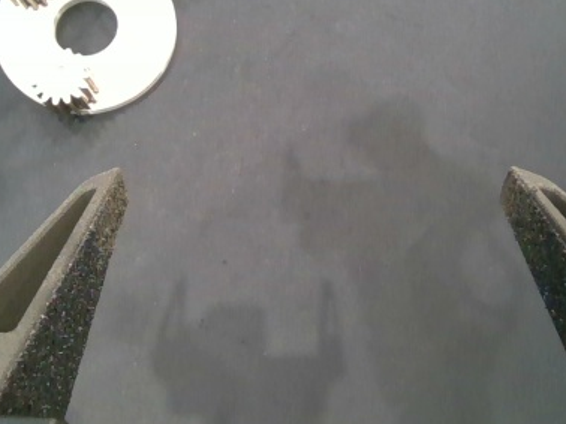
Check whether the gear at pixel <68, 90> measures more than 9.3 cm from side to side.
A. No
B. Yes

A

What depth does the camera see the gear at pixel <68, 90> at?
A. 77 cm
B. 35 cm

B

